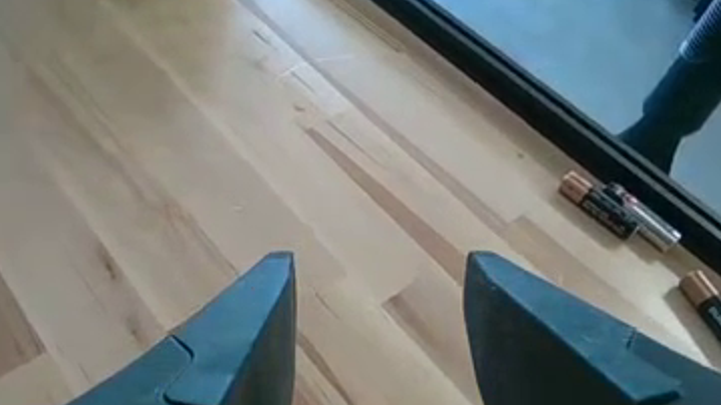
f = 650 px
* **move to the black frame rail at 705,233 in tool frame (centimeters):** right by 20.8, down by 11.3, forward by 24.3
